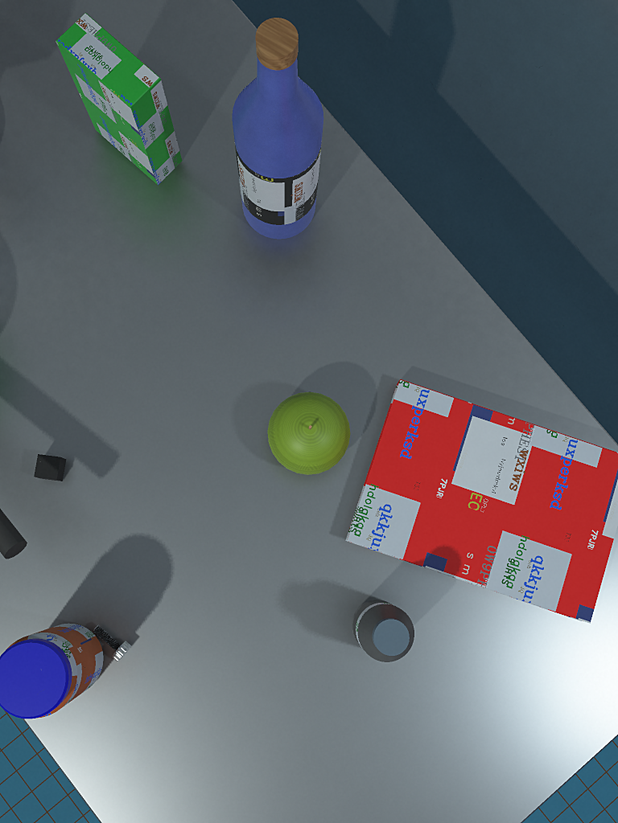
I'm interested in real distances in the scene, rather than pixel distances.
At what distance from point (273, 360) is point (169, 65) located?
339 millimetres

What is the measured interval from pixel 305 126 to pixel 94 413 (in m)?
0.35

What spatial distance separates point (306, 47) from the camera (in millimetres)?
1388

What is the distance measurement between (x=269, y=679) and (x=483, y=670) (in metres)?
0.21

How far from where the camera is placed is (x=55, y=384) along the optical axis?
2.868ft

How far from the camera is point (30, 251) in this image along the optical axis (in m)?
0.90

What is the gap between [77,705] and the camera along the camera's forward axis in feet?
2.72

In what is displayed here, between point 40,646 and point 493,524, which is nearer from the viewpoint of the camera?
point 40,646

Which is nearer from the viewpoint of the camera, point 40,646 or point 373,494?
point 40,646

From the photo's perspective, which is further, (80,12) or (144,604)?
(80,12)

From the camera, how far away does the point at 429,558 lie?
83.4 cm

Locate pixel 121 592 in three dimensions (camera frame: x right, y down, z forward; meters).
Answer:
(-0.181, 0.175, 0.845)

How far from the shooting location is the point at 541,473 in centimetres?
85.0

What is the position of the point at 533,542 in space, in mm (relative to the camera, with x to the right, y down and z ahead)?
(215, 125, 839)

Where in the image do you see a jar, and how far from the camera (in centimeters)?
(48, 670), 70.5 centimeters

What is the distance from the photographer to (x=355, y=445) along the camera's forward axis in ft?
2.87

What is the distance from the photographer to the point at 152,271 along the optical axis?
2.937ft

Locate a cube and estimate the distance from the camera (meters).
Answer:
[50,468], 0.839 meters

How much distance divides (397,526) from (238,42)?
539 mm
